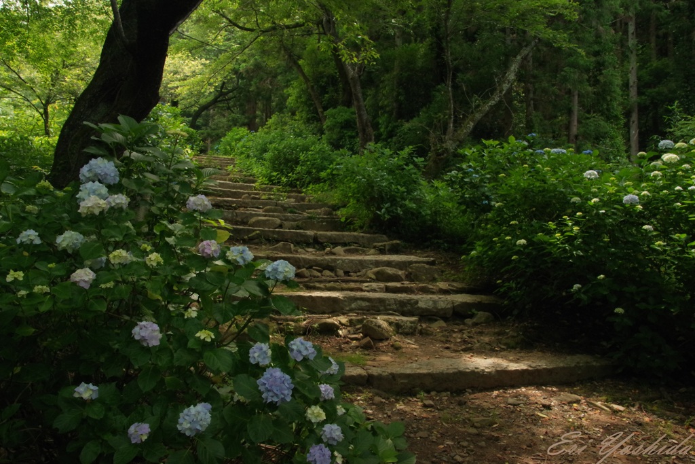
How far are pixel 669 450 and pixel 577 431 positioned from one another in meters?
0.42

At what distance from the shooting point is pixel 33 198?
215 cm

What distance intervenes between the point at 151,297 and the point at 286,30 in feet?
39.0

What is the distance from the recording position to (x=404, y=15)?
41.0 feet

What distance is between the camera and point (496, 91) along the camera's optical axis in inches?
445

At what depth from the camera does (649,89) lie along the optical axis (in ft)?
62.9

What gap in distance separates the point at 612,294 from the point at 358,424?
7.49 ft

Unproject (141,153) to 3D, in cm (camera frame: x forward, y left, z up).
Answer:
(226, 87, 33)

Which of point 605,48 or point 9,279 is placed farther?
point 605,48

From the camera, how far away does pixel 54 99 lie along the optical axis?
38.0 feet

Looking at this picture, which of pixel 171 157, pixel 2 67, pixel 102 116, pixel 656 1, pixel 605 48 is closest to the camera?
pixel 171 157

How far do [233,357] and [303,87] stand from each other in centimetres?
1585

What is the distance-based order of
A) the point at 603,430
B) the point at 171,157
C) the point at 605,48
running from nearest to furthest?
the point at 171,157
the point at 603,430
the point at 605,48

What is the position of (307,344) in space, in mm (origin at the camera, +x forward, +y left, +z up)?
(1753, 131, -368)

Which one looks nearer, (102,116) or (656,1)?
(102,116)

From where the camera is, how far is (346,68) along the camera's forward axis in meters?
10.7

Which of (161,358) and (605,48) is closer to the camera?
(161,358)

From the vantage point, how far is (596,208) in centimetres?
375

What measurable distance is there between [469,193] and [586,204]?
1.52m

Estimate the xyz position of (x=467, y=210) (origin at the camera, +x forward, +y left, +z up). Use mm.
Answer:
(5387, -1218, 213)

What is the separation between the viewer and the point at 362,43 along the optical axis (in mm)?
10898

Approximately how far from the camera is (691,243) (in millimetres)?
3193

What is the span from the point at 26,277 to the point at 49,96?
443 inches
